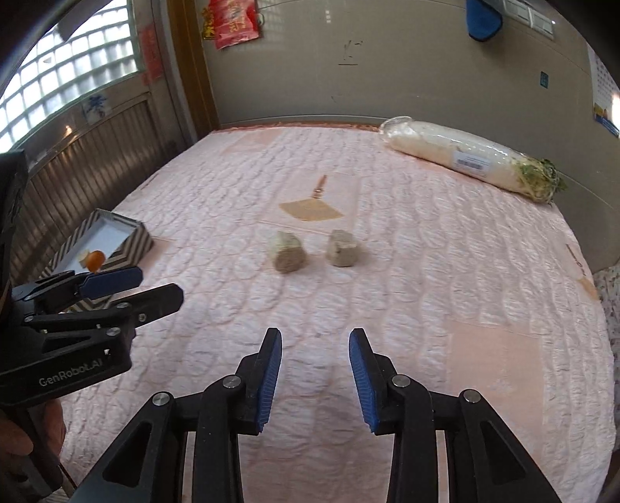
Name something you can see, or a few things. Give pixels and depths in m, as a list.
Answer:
- long plastic-wrapped white vegetable [465,155]: 0.285 m
- striped tray [134,240]: 0.229 m

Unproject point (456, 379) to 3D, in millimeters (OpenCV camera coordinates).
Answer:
(102, 85, 125)

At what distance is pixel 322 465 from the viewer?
99mm

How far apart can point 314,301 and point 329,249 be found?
4.9cm

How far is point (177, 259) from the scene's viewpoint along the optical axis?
0.236 metres

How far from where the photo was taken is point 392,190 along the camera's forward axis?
292mm

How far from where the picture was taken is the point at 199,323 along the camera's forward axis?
0.178 meters

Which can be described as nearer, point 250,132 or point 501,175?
point 501,175

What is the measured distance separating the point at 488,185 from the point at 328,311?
33.1 cm

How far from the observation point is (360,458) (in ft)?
0.327

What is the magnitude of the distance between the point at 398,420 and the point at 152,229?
350 millimetres

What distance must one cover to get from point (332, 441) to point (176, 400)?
0.099m

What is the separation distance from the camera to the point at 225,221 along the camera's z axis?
0.897 ft

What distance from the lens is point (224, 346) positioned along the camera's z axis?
0.535 feet

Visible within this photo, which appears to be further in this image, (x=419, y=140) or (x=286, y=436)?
(x=419, y=140)

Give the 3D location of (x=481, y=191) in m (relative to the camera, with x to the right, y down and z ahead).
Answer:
(0.253, -0.096, 0.283)

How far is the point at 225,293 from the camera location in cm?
19.8
